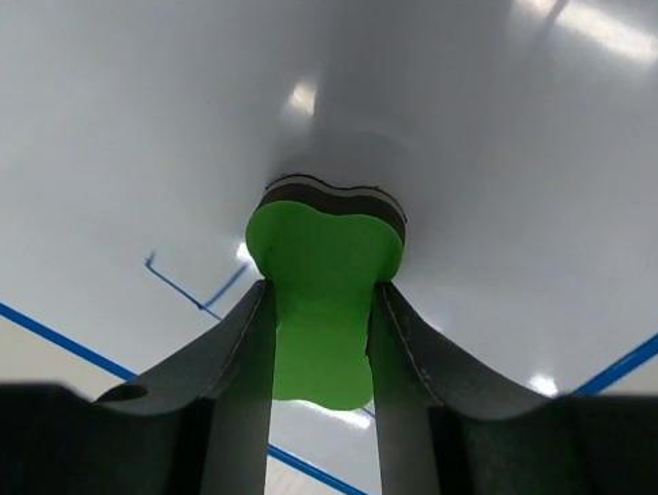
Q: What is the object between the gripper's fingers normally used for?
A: Wiping marker off a whiteboard
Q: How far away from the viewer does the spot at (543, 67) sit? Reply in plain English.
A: 12.0 cm.
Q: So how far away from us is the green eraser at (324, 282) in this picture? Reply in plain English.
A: 14.2 cm from the camera.
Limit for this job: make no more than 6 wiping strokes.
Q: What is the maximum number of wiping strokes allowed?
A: 6 strokes
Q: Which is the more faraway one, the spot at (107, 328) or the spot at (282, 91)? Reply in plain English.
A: The spot at (107, 328) is further.
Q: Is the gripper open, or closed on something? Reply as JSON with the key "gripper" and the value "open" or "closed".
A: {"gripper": "closed"}
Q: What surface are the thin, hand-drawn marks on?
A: The shiny whiteboard
